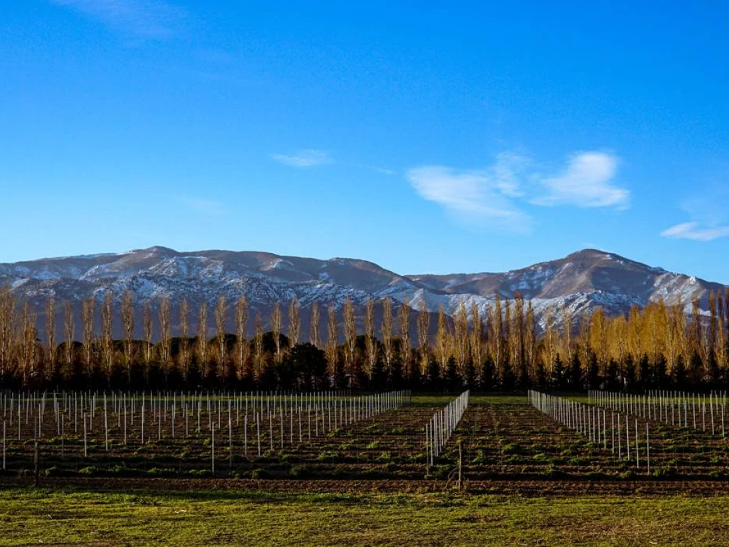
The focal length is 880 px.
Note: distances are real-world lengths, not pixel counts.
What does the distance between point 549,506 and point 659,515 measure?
189cm

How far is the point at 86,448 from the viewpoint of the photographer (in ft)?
85.1

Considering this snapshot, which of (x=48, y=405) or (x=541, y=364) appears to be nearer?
(x=48, y=405)

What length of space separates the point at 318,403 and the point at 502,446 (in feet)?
100

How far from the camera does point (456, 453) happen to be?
2444 cm

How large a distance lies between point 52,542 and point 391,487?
822cm

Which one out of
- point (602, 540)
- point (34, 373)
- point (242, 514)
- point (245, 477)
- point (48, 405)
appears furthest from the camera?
point (34, 373)

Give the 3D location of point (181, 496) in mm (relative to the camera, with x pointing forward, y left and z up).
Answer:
(17036, 3541, -4329)

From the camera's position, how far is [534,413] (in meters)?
46.5

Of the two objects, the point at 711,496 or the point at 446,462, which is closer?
the point at 711,496

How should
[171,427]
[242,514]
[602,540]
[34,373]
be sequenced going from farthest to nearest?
[34,373] → [171,427] → [242,514] → [602,540]

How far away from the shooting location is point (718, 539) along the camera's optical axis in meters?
11.8

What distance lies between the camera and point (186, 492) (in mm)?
17755

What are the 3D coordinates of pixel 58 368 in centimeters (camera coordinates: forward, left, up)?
(7406, 2572, -800)

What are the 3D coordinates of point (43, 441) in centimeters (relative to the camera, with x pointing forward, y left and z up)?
(2896, 1056, -553)

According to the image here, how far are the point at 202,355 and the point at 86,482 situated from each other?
59.9 m

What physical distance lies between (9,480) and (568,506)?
12.6 meters

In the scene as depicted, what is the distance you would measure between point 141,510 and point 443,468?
846 cm

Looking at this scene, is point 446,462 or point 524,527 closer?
point 524,527

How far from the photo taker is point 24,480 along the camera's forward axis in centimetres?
1979

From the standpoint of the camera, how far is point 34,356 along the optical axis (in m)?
72.3

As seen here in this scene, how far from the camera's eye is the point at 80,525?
13.2m

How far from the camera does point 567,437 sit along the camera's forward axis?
30423 millimetres
